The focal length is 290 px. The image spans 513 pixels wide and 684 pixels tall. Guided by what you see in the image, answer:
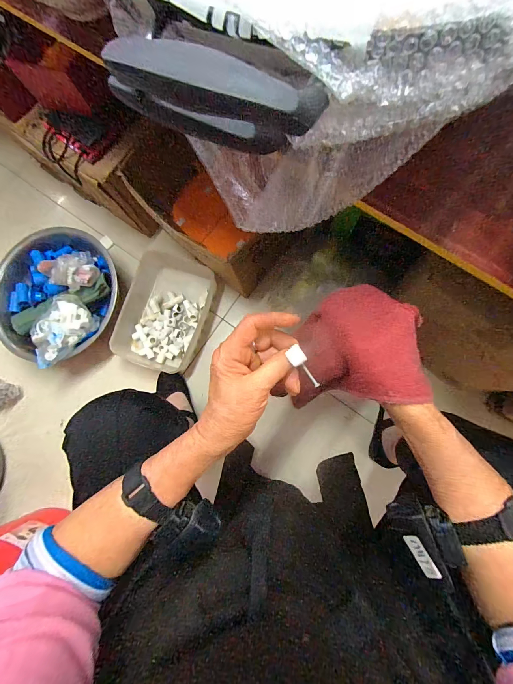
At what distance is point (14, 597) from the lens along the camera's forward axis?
225mm

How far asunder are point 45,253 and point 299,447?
2.783 feet

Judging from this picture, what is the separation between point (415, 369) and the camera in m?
0.250

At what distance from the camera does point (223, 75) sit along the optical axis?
0.413 ft

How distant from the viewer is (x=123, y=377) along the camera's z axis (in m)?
0.832

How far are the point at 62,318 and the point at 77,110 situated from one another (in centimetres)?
44.2

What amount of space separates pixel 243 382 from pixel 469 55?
0.229 metres

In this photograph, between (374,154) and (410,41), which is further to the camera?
(374,154)

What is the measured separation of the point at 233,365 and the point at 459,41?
8.92 inches

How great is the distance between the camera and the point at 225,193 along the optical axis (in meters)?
0.309

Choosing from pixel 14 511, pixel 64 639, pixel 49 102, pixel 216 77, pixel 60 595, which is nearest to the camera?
pixel 216 77

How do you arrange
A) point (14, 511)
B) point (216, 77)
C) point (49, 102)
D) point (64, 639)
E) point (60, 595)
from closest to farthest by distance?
point (216, 77) → point (64, 639) → point (60, 595) → point (49, 102) → point (14, 511)

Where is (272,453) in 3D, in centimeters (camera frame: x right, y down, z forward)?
(4.2, 28.4, 74.7)

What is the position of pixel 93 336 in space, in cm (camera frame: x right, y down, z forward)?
(-40.9, -1.3, 73.4)

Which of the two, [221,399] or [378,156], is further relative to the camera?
[221,399]

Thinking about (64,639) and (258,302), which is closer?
(64,639)

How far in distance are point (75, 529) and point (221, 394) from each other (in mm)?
187

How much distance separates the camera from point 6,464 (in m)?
0.826

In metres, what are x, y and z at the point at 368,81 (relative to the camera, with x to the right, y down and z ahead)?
(0.053, -0.124, 0.139)

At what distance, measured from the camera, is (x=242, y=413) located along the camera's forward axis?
24.8 centimetres

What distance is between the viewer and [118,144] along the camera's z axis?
2.010 ft

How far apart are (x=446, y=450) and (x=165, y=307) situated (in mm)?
715

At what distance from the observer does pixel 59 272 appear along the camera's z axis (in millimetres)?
707
